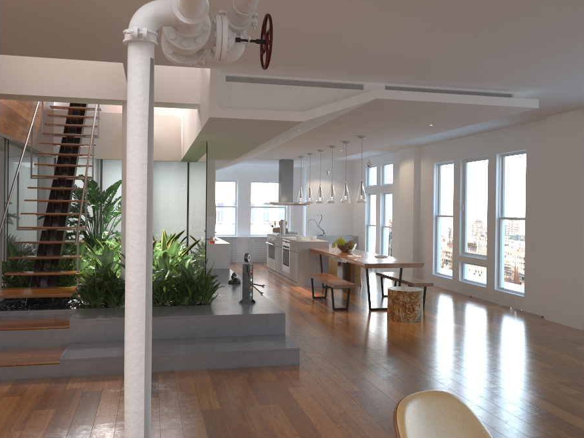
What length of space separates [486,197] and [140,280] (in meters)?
8.12

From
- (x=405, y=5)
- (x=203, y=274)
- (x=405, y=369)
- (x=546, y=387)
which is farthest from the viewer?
(x=203, y=274)

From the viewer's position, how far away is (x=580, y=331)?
7.02 m

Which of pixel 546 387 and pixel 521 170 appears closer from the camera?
pixel 546 387

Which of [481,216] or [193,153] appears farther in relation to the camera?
[481,216]

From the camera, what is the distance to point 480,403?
4377mm

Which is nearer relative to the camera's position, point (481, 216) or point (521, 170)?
point (521, 170)

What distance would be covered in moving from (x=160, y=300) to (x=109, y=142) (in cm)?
488

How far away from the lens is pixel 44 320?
18.9ft

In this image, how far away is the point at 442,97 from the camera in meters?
5.78

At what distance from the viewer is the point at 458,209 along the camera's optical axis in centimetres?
1020

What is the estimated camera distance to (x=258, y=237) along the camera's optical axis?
15467 mm

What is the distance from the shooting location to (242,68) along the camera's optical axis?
5233 millimetres

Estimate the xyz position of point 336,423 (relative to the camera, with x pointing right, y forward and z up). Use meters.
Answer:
(0.30, 3.94, -1.38)

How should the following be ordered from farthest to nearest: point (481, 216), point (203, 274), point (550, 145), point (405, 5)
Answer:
point (481, 216)
point (550, 145)
point (203, 274)
point (405, 5)

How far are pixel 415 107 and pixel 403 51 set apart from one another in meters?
1.56

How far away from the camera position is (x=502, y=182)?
910 centimetres

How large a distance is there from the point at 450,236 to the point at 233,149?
466 centimetres

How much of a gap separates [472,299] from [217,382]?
5796 mm

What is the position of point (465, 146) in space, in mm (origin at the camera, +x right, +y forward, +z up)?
(2992, 9969, 1255)

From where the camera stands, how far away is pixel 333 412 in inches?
164

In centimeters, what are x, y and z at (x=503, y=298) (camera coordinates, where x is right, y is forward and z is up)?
(323, 891, -122)

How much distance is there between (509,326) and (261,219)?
9117 millimetres
